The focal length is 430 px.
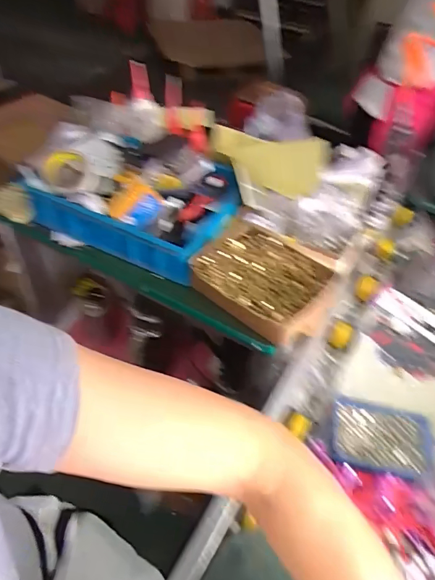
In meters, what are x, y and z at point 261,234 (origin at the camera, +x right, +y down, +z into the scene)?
(0.084, -0.105, 0.818)

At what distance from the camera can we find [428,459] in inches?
24.61

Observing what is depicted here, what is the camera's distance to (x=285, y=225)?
0.843 meters

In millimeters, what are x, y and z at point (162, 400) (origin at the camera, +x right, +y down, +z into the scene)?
(-37, 75, 291)

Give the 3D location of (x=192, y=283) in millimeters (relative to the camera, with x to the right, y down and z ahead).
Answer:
(-45, -12, 772)

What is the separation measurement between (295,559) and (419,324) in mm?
676

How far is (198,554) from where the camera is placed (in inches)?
19.23

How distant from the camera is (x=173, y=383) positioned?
300 mm

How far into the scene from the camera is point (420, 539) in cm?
57.5

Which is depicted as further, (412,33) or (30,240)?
(412,33)

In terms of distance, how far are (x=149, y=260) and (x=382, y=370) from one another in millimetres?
467

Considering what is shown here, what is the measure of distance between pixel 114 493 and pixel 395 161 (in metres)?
1.129

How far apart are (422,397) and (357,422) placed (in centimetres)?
18.0

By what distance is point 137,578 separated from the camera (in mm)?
546

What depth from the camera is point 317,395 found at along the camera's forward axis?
0.686 metres

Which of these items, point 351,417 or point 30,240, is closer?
point 351,417

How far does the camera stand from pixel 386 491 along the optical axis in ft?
2.007

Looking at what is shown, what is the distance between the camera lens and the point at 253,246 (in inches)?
31.42

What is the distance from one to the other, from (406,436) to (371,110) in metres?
1.037

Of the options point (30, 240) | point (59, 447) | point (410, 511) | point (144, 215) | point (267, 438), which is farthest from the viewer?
point (30, 240)

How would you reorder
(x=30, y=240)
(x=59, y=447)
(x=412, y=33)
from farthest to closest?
(x=412, y=33) → (x=30, y=240) → (x=59, y=447)

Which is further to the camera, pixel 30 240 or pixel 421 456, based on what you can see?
pixel 30 240

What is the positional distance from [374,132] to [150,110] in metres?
0.642
